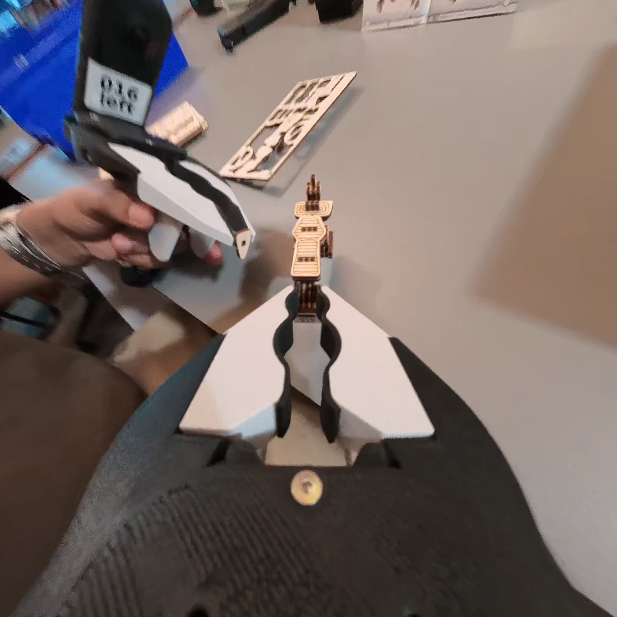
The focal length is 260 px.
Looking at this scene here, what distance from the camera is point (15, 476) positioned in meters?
0.153

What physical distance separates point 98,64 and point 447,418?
284 mm

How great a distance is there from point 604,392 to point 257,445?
0.161 metres

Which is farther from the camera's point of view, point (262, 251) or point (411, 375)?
point (262, 251)

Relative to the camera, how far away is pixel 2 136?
713mm

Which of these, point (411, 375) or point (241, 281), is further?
point (241, 281)

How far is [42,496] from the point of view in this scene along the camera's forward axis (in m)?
0.154

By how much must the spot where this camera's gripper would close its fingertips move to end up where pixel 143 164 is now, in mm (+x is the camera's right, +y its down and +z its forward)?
(-103, -75, 8)

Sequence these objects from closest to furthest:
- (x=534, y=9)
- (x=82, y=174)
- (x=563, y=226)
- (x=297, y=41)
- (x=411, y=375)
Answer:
(x=411, y=375) → (x=563, y=226) → (x=534, y=9) → (x=297, y=41) → (x=82, y=174)

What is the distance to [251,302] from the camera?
0.211 metres

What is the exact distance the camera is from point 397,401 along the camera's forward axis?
0.233 ft

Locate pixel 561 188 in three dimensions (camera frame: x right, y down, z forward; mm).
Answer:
(166, -79, 170)

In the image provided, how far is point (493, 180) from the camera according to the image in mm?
188

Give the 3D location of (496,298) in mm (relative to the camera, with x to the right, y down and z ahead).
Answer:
(112, -6, 154)

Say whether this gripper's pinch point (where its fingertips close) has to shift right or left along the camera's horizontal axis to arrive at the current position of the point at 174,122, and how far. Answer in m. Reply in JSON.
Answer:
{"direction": "left", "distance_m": 0.197}

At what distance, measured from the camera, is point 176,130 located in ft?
1.210

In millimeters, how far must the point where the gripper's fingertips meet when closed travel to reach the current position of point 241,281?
92

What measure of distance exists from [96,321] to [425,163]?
5.803ft

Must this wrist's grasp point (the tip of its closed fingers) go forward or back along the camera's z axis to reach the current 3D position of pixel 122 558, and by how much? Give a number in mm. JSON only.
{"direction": "back", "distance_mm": 111}

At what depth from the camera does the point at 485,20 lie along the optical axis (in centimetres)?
27.2

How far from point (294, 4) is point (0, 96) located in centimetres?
54.9

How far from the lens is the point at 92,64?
0.173 m

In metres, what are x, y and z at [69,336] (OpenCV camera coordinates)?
(-1.339, 0.156, 1.453)

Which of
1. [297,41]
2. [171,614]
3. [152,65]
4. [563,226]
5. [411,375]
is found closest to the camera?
[171,614]

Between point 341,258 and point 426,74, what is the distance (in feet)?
0.758

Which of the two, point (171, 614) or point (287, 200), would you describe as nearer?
point (171, 614)

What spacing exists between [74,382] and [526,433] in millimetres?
323
